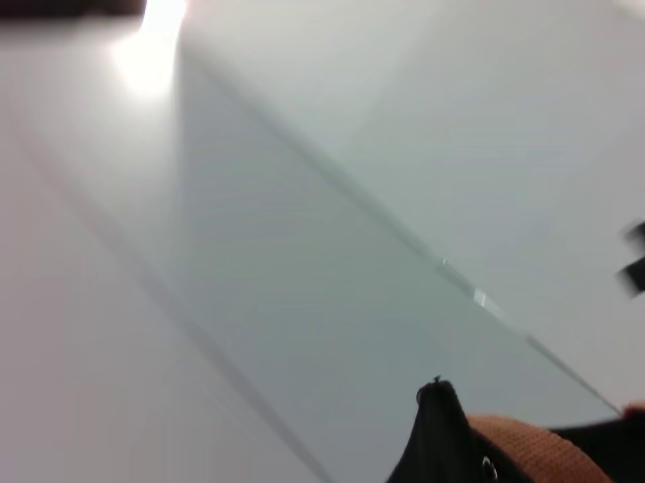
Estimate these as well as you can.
| closer one (the point at <142, 152>, the point at <251, 331>) | point at <251, 331> |
| closer one (the point at <235, 413>, the point at <388, 355>) | point at <235, 413> |
| straight-line distance the point at <388, 355> to the point at <485, 364> (mm) | 133 |
| the point at <485, 364> distance from viewpoint (mm) | 764 |
